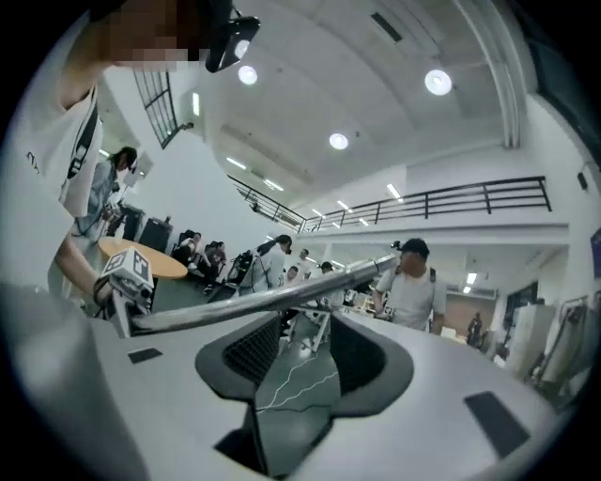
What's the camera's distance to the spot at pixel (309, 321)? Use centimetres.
337.1 cm
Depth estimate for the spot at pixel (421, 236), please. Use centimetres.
238.5 cm
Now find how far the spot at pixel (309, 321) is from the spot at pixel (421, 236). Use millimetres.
3243 mm
